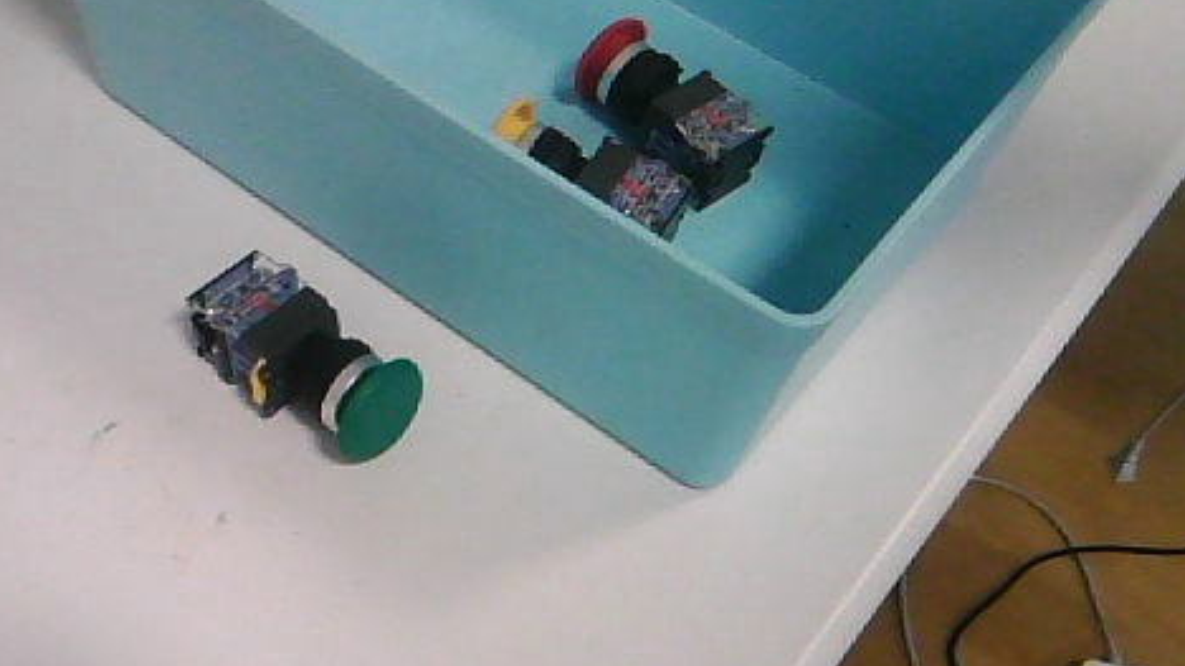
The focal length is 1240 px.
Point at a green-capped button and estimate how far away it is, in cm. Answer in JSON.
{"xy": [376, 411], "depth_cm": 39.8}
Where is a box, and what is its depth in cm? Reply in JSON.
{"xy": [335, 62], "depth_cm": 38.1}
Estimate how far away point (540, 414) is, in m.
0.44
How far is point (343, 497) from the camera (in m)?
0.41
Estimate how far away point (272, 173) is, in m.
0.45
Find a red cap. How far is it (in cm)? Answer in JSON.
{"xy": [629, 31], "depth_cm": 49.8}
